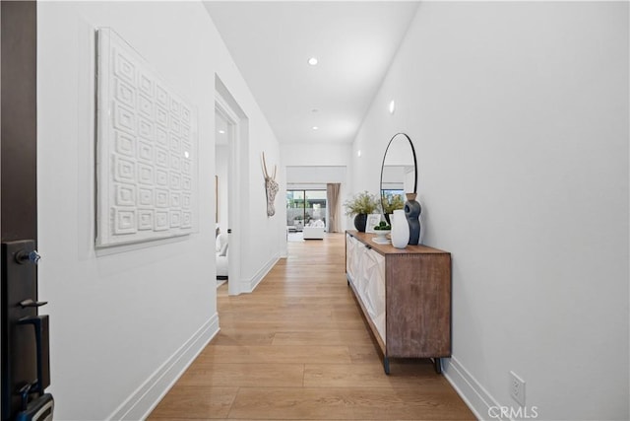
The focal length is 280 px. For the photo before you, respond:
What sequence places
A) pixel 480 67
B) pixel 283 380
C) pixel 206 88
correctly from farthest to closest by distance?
pixel 206 88 → pixel 283 380 → pixel 480 67

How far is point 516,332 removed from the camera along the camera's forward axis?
47.8 inches

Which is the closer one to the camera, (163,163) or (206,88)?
(163,163)

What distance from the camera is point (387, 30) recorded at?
256 cm

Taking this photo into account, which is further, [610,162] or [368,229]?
[368,229]

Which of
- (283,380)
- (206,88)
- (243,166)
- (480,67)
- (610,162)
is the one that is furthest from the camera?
(243,166)

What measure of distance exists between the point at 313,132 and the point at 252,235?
2955 millimetres

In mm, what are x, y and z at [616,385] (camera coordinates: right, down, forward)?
(916, 532, 848)

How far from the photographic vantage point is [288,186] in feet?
43.4

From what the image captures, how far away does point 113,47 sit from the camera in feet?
3.95

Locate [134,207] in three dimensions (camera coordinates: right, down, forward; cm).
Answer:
(-85, -1, 132)

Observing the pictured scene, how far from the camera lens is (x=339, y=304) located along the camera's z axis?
10.3ft

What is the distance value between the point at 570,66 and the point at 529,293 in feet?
2.78

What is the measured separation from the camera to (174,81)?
5.77 ft

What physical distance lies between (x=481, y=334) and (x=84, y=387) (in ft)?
5.90

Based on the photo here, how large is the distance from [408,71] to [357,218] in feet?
6.04

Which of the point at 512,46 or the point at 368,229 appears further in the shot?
the point at 368,229

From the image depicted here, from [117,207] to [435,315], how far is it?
1.81 meters

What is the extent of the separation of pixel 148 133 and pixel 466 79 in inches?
68.9

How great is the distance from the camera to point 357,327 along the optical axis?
2.51 meters

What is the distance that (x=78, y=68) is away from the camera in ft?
3.50

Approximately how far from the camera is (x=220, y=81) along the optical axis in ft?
8.68

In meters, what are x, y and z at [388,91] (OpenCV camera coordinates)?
(0.86, -1.40, 3.28)
